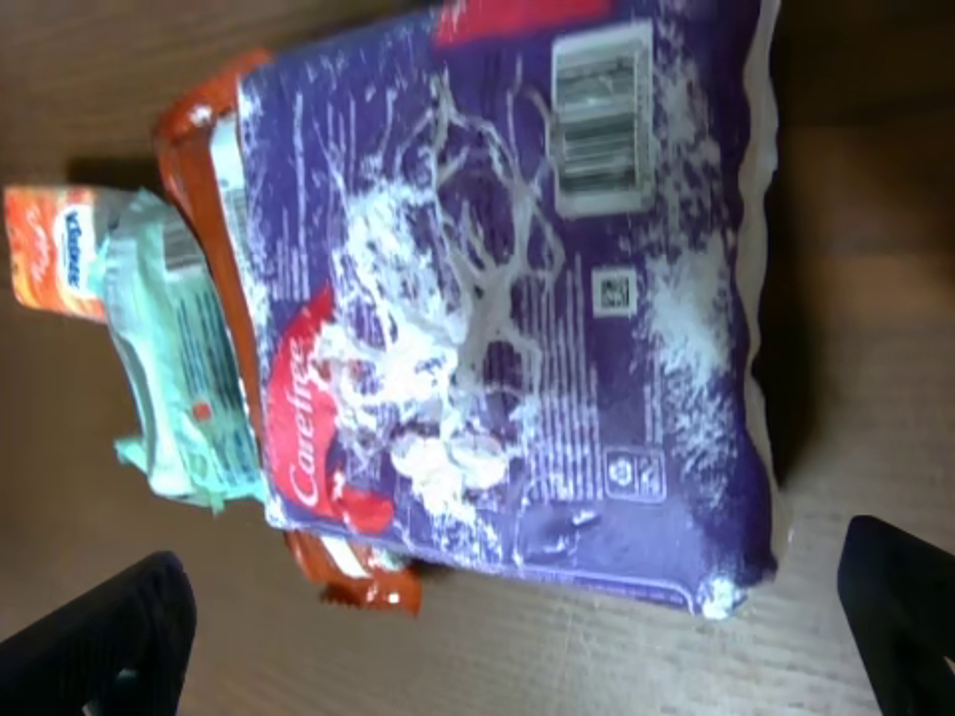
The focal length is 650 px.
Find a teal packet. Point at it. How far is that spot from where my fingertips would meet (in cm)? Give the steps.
Where the fingertips would meet: at (494, 592), depth ≈ 9.5 cm
Teal packet: at (193, 450), depth ≈ 21.0 cm
Forward = object depth − fingertip depth = 21.0 − 9.5 = 11.5 cm
Right of the fingertips ≈ -9.8 cm
Down from the fingertips ≈ -0.4 cm
Straight-line distance = √(forward² + right² + down²) = √(11.5² + (-9.8)² + (-0.4)²) = 15.1 cm
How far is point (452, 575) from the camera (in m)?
0.21
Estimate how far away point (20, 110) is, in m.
0.31
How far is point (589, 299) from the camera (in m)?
0.12
